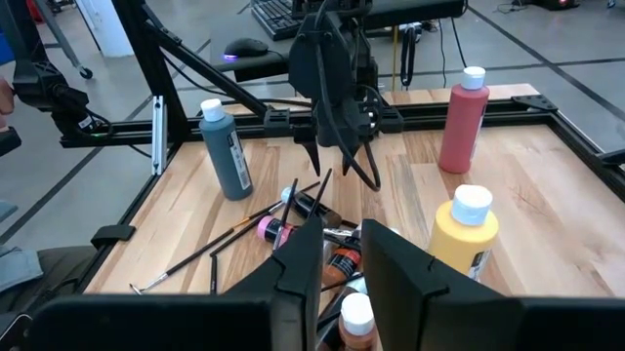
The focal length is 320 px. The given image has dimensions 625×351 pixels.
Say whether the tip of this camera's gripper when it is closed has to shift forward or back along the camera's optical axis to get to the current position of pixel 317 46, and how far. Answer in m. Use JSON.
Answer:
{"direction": "forward", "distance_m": 0.182}

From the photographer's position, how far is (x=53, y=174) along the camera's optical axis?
2.128 meters

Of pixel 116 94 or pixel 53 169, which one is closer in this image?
pixel 53 169

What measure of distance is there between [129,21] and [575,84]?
3.095 meters

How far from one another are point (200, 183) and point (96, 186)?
182.9 cm

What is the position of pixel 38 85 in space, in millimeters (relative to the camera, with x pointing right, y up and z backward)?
(-523, 175, -601)

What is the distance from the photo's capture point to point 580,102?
225.8 cm

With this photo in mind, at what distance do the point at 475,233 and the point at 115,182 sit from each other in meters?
2.203

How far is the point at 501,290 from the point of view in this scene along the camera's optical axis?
0.355 metres

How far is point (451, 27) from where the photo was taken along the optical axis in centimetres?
382.9

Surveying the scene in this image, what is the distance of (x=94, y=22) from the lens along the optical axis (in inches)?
139.98

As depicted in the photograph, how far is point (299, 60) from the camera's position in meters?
0.305

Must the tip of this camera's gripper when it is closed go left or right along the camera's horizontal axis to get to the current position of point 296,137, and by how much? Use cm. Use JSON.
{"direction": "left", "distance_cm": 3.1}

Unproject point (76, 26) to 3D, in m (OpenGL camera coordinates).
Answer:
(-3.758, 2.395, -5.008)

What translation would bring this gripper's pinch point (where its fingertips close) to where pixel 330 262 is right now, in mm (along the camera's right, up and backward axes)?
(11, -82, -260)

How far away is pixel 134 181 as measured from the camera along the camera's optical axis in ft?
6.464

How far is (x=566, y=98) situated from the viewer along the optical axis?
2312 millimetres

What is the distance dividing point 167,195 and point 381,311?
20.93 inches

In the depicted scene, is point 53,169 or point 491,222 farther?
point 53,169

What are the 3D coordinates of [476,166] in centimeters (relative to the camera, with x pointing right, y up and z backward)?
(27.3, 1.7, -52.5)

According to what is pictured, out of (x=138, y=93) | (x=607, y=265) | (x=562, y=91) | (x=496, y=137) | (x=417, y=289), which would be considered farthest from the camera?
(x=138, y=93)

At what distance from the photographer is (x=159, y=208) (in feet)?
1.703

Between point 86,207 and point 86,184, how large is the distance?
0.245 m

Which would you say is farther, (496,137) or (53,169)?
(53,169)

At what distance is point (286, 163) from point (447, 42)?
3602 mm

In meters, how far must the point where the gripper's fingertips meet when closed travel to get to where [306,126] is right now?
0.318

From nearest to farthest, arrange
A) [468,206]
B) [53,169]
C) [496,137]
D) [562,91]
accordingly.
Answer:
[468,206], [496,137], [53,169], [562,91]
